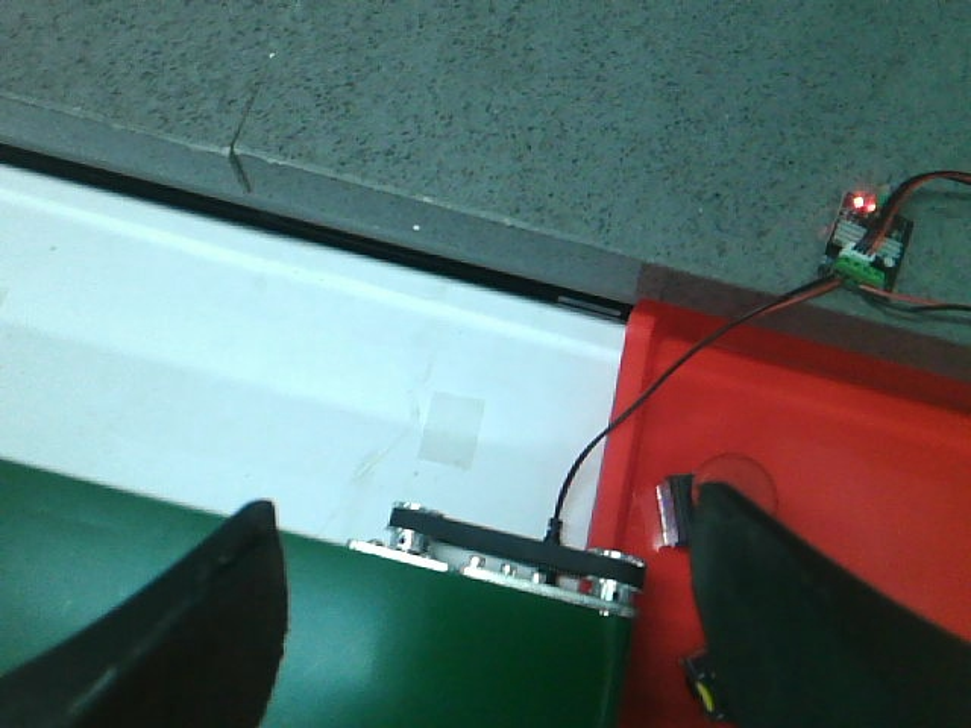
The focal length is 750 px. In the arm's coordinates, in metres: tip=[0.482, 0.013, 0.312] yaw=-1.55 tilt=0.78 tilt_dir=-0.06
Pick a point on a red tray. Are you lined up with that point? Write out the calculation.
Red tray: at (848, 411)
Spot straight below the gripper: (462, 632)
Error right in the picture ≈ 0.225 m
Error up in the picture ≈ 0.118 m
Picture right, in the arm's axes = (cos(yaw), sin(yaw)) = (cos(-1.55), sin(-1.55)) = (0.021, -1.000)
Picture up, in the arm's axes = (-sin(yaw), cos(yaw)) = (1.000, 0.021)
Move = error right × picture right + error up × picture up = 0.225 × (0.021, -1.000) + 0.118 × (1.000, 0.021) = (0.123, -0.223) m
Goal = tip + move = (0.482, 0.013) + (0.123, -0.223) = (0.605, -0.210) m
Length of the move = √(0.123² + (-0.223)²) = 0.255 m
Lined up (within 0.02 m)? 0.255 ≥ 0.02, so no
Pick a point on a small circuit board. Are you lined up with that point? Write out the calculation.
Small circuit board: at (868, 243)
Spot straight below the gripper: (462, 632)
Error right in the picture ≈ 0.187 m
Error up in the picture ≈ 0.163 m
Picture right, in the arm's axes = (cos(yaw), sin(yaw)) = (cos(-1.55), sin(-1.55)) = (0.021, -1.000)
Picture up, in the arm's axes = (-sin(yaw), cos(yaw)) = (1.000, 0.021)
Move = error right × picture right + error up × picture up = 0.187 × (0.021, -1.000) + 0.163 × (1.000, 0.021) = (0.167, -0.184) m
Goal = tip + move = (0.482, 0.013) + (0.167, -0.184) = (0.649, -0.171) m
Length of the move = √(0.167² + (-0.184)²) = 0.248 m
Lined up (within 0.02 m)? 0.248 ≥ 0.02, so no
